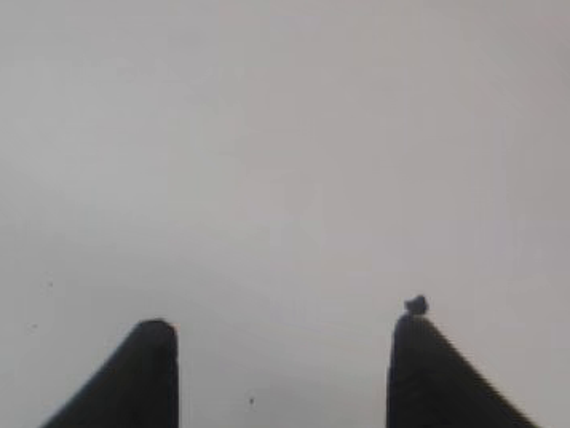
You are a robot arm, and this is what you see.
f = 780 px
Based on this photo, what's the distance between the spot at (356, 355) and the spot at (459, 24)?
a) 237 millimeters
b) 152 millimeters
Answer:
b) 152 millimeters
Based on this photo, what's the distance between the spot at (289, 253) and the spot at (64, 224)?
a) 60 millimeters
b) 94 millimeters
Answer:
b) 94 millimeters
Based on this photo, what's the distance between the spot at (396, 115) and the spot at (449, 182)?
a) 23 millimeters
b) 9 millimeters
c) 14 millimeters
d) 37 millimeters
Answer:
d) 37 millimeters
